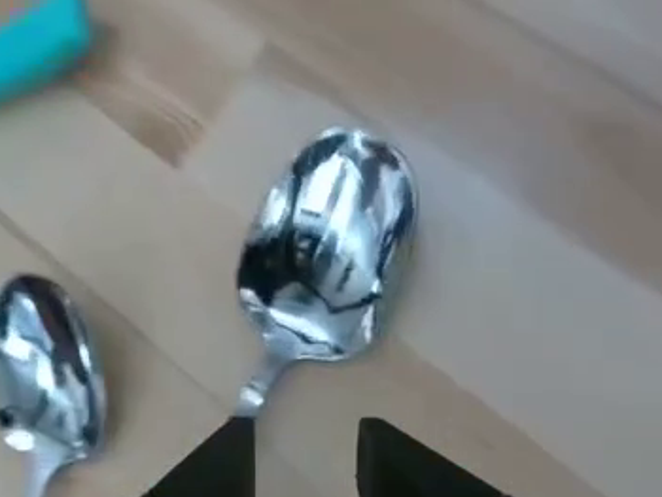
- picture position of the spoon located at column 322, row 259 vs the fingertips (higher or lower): higher
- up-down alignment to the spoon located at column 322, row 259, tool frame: up by 0.02 m
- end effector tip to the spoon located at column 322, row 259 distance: 0.05 m
